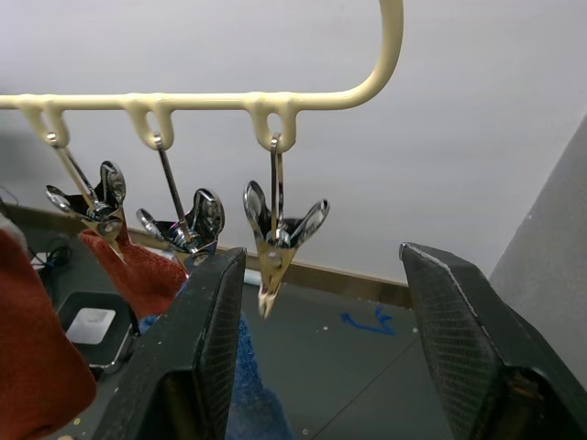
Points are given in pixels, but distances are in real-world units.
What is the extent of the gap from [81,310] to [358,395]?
0.757m

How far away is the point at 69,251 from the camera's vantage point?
3.518ft

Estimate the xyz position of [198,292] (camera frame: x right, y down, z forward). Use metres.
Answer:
(-0.020, 0.016, 0.075)

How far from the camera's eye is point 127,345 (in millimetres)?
901

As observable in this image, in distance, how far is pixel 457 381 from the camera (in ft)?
0.236

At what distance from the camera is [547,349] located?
2.48 inches

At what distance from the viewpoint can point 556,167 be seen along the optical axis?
28.47 inches

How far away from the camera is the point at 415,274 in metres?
0.100

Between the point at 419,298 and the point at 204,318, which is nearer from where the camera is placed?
the point at 204,318

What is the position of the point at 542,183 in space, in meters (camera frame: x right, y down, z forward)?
(0.557, -0.075, 0.794)

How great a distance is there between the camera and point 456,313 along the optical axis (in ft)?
0.240

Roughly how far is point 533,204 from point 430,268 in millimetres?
889

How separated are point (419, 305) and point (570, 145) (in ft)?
2.594

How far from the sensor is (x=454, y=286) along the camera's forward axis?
7.5cm

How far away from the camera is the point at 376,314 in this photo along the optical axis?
104.7 cm

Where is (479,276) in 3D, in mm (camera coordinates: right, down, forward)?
(40, 13, 77)

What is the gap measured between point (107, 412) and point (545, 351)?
0.074m

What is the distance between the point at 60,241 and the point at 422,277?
1327 millimetres

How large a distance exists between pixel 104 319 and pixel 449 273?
104.6cm
